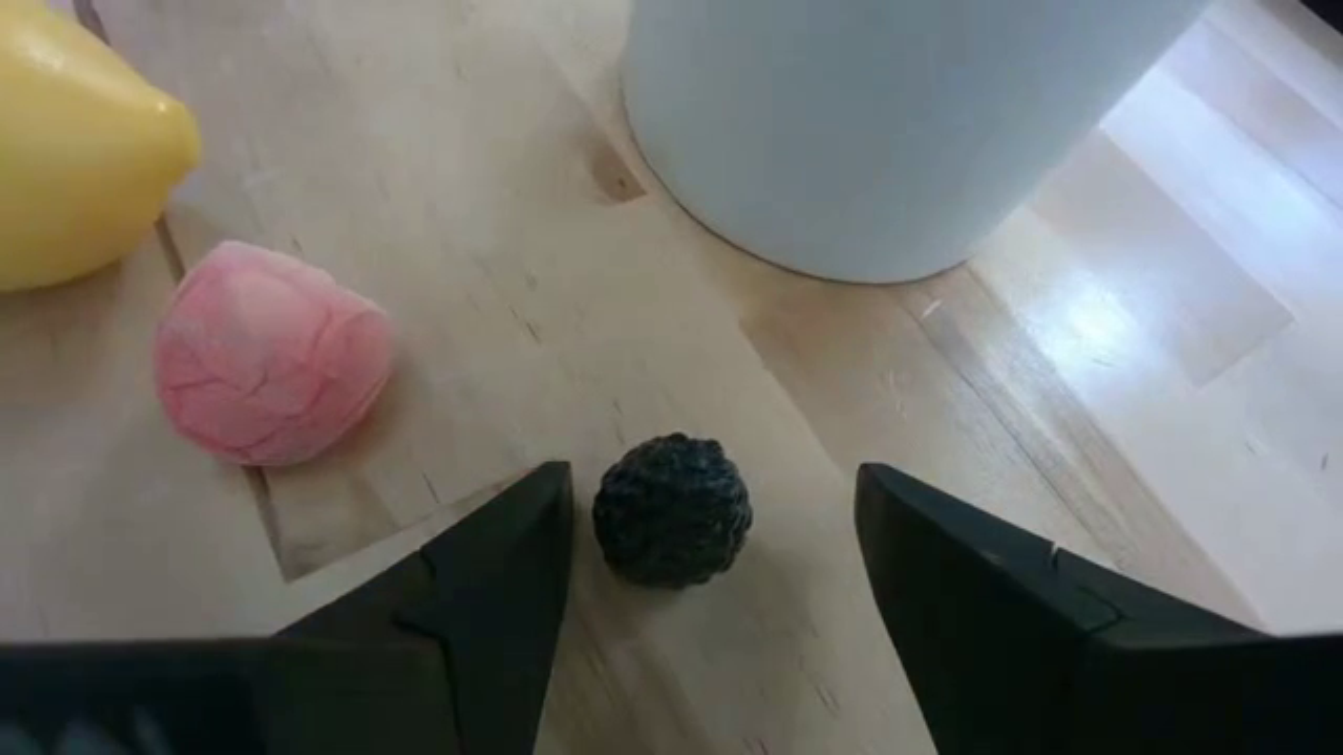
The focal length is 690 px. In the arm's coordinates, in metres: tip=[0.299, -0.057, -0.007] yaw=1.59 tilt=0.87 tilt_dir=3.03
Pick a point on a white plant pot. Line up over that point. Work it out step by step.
White plant pot: at (855, 124)
Going straight down, the gripper lands at: (734, 492)
Error right in the picture ≈ 0.016 m
Error up in the picture ≈ 0.054 m
Picture right, in the arm's axes = (cos(yaw), sin(yaw)) = (cos(1.59), sin(1.59)) = (-0.019, 1.000)
Picture up, in the arm's axes = (-sin(yaw), cos(yaw)) = (-1.000, -0.019)
Move = error right × picture right + error up × picture up = 0.016 × (-0.019, 1.000) + 0.054 × (-1.000, -0.019) = (-0.054, 0.015) m
Target = tip + move = (0.299, -0.057) + (-0.054, 0.015) = (0.245, -0.042) m
Distance to move = √((-0.054)² + 0.015²) = 0.056 m
Already lined up (within 0.02 m)? 0.056 ≥ 0.02, so no
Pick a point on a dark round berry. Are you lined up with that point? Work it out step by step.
Dark round berry: at (674, 502)
Going straight down, the gripper lands at: (734, 492)
Error right in the picture ≈ -0.011 m
Error up in the picture ≈ -0.006 m
Picture right, in the arm's axes = (cos(yaw), sin(yaw)) = (cos(1.59), sin(1.59)) = (-0.019, 1.000)
Picture up, in the arm's axes = (-sin(yaw), cos(yaw)) = (-1.000, -0.019)
Move = error right × picture right + error up × picture up = -0.011 × (-0.019, 1.000) + (-0.006) × (-1.000, -0.019) = (0.006, -0.011) m
Target = tip + move = (0.299, -0.057) + (0.006, -0.011) = (0.305, -0.068) m
Distance to move = √(0.006² + (-0.011)²) = 0.013 m
Lined up (within 0.02 m)? 0.013 < 0.02, so yes
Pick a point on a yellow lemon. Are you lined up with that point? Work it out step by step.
Yellow lemon: at (99, 139)
Going straight down, the gripper lands at: (734, 492)
Error right in the picture ≈ -0.095 m
Error up in the picture ≈ 0.039 m
Picture right, in the arm's axes = (cos(yaw), sin(yaw)) = (cos(1.59), sin(1.59)) = (-0.019, 1.000)
Picture up, in the arm's axes = (-sin(yaw), cos(yaw)) = (-1.000, -0.019)
Move = error right × picture right + error up × picture up = -0.095 × (-0.019, 1.000) + 0.039 × (-1.000, -0.019) = (-0.037, -0.096) m
Target = tip + move = (0.299, -0.057) + (-0.037, -0.096) = (0.262, -0.153) m
Distance to move = √((-0.037)² + (-0.096)²) = 0.103 m
Lined up (within 0.02 m)? 0.103 ≥ 0.02, so no
